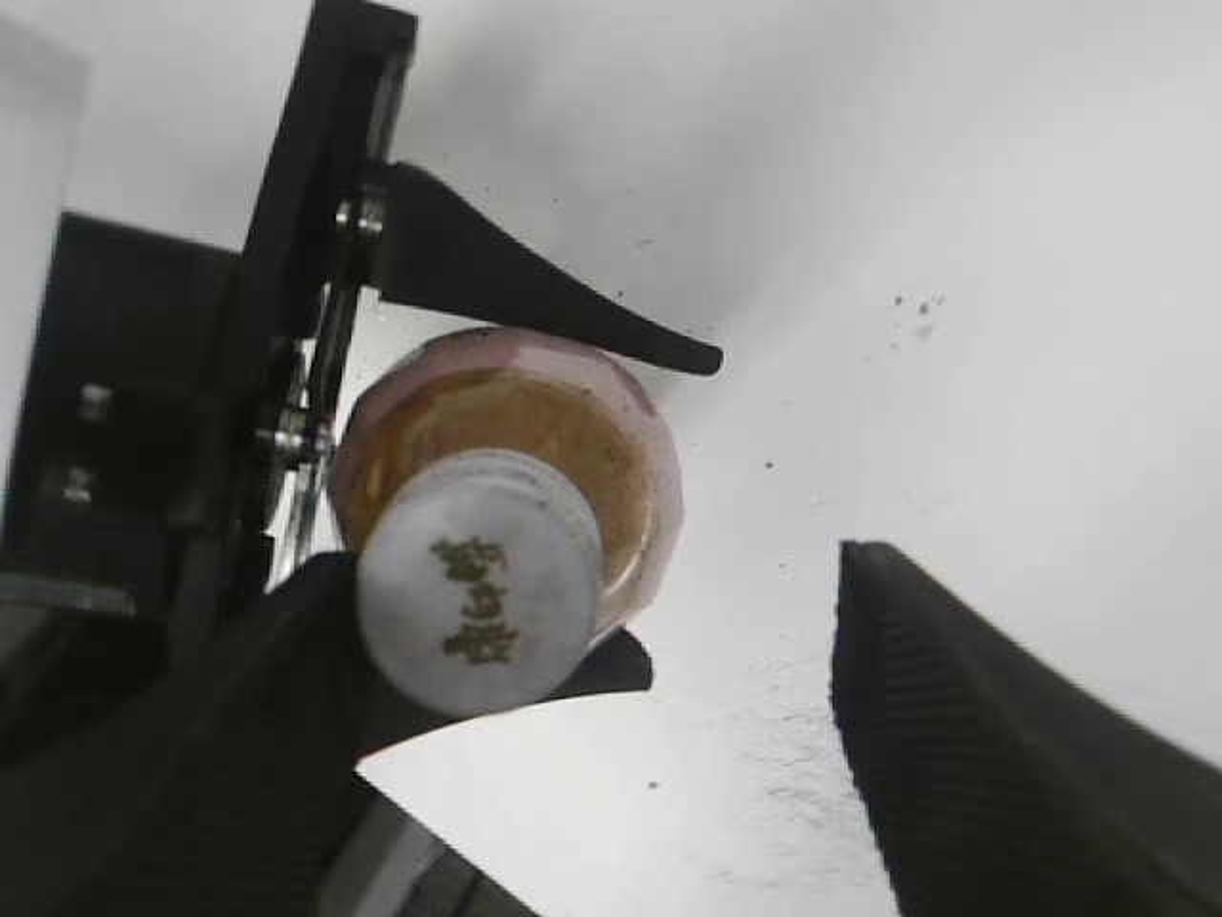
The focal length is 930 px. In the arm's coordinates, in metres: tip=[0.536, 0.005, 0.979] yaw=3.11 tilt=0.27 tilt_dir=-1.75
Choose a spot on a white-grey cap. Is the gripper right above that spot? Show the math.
White-grey cap: at (480, 604)
Going straight down, the gripper lands at: (606, 620)
Offset right in the picture ≈ -0.016 m
Offset up in the picture ≈ 0.003 m
Picture right, in the arm's axes = (cos(yaw), sin(yaw)) = (cos(3.11), sin(3.11)) = (-1.000, 0.032)
Picture up, in the arm's axes = (-sin(yaw), cos(yaw)) = (-0.032, -1.000)
Move = offset right × picture right + offset up × picture up = -0.016 × (-1.000, 0.032) + 0.003 × (-0.032, -1.000) = (0.016, -0.004) m
New position = tip + move = (0.536, 0.005) + (0.016, -0.004) = (0.552, 0.001) m
Length of the move = √(0.016² + (-0.004)²) = 0.016 m
Lined up (within 0.02 m)? 0.016 < 0.02, so yes
